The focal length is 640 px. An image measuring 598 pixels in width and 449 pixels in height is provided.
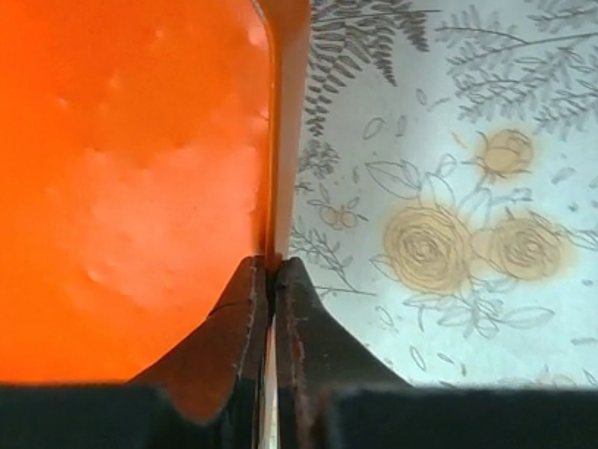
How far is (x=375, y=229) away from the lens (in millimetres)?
288

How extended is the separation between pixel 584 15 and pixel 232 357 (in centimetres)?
18.7

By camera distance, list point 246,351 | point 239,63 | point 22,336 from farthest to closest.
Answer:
point 22,336
point 239,63
point 246,351

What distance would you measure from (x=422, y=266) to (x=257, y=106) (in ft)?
0.56

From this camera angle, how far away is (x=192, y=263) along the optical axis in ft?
0.55

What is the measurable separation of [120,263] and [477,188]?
0.15 meters

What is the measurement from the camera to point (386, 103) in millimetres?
262

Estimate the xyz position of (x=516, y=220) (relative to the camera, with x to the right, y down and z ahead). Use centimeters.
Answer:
(8.5, -0.2, 25.3)

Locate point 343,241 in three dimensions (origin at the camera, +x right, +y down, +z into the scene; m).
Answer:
(0.021, 0.008, 0.300)

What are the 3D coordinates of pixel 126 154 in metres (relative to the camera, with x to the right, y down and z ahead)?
(-0.043, -0.017, 0.156)

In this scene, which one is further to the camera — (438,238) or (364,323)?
(364,323)

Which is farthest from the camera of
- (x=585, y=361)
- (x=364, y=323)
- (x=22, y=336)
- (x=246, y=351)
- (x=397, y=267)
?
(x=364, y=323)

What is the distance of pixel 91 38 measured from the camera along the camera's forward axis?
5.52 inches

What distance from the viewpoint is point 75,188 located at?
16.9 centimetres

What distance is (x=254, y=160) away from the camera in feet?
0.45

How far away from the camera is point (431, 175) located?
0.26m

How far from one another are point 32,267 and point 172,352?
0.411ft

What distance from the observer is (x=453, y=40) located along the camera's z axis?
0.780 feet

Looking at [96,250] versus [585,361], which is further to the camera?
[585,361]

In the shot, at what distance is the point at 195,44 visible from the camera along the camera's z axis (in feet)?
0.43

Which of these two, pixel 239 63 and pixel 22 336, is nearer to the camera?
pixel 239 63

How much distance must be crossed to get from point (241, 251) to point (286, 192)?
27mm

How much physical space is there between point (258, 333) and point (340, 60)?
19.2 centimetres
